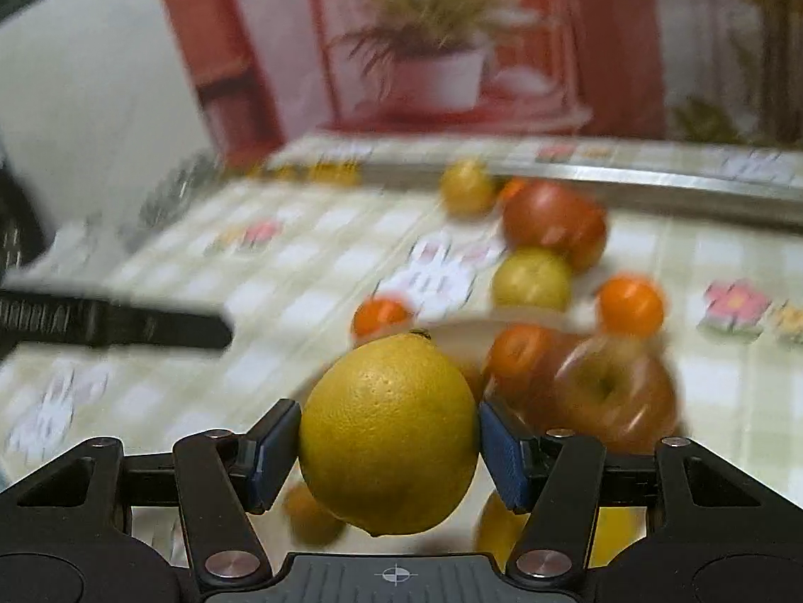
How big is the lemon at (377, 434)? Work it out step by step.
Real size: about 4.5 cm
Edge pixels: (299, 439), (478, 429)
Size in the image = sqrt((478 - 299)^2 + (439 - 429)^2) = 179 px
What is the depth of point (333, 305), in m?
0.376
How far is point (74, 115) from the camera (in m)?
1.276
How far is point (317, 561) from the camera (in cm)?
5.9
